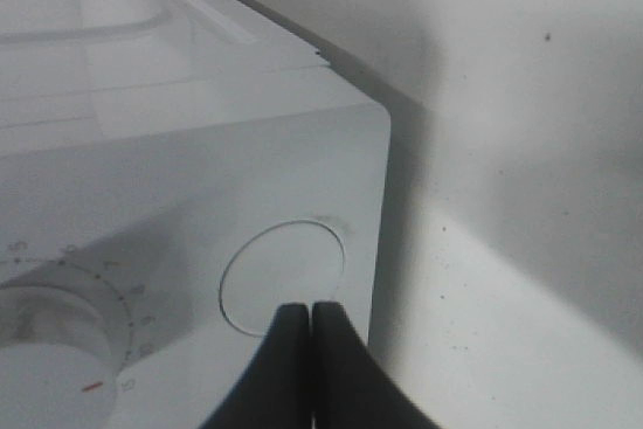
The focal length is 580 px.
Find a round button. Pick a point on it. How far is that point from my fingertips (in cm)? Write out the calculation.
Where the fingertips would meet: at (300, 346), depth ≈ 12.0 cm
Round button: at (282, 274), depth ≈ 14.6 cm
Forward = object depth − fingertip depth = 14.6 − 12.0 = 2.6 cm
Right of the fingertips ≈ -0.5 cm
Down from the fingertips ≈ -1.1 cm
Straight-line distance = √(forward² + right² + down²) = √(2.6² + (-0.5)² + (-1.1)²) = 2.9 cm
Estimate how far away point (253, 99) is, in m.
0.14
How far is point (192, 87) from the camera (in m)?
0.14
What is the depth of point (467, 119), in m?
0.15
